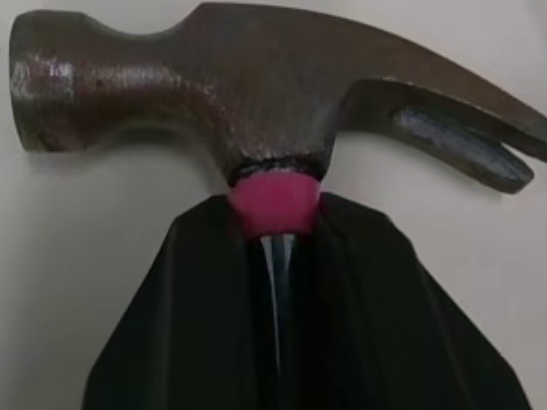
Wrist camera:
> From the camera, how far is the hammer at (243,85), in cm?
9.5 cm or so.
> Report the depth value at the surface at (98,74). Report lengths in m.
0.093 m from the camera.
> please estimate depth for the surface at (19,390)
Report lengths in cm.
9.4 cm.
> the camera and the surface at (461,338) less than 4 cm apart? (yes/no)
no
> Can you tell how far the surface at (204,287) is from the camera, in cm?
It's about 7.5 cm away.
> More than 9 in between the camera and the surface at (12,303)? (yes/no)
no
